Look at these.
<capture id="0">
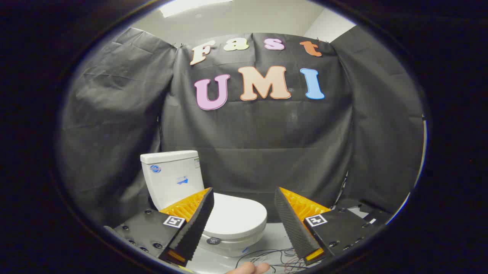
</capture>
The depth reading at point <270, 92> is 76.5 centimeters.
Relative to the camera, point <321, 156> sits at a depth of 77.7 centimeters.
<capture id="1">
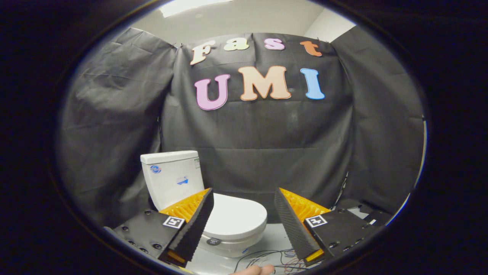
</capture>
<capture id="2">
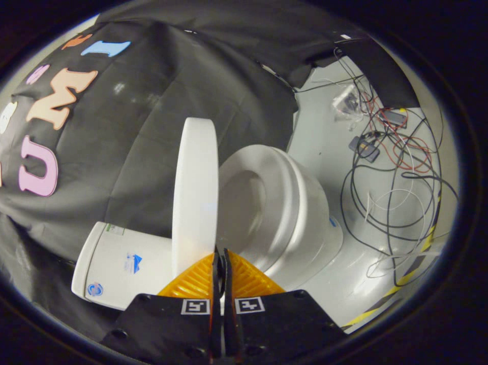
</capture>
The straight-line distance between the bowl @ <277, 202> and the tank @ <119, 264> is 40.9 centimeters.
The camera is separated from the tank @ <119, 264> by 27.8 centimeters.
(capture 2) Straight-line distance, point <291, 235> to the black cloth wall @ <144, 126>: 66.0 centimeters.
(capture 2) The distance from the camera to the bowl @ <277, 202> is 21.5 centimeters.
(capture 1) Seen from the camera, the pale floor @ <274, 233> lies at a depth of 62.5 centimeters.
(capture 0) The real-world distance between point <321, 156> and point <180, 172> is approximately 90.5 centimeters.
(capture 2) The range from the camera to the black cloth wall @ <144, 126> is 54.3 centimeters.
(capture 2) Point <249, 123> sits 75.1 centimeters from the camera.
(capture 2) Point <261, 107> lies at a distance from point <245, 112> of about 9.7 centimeters.
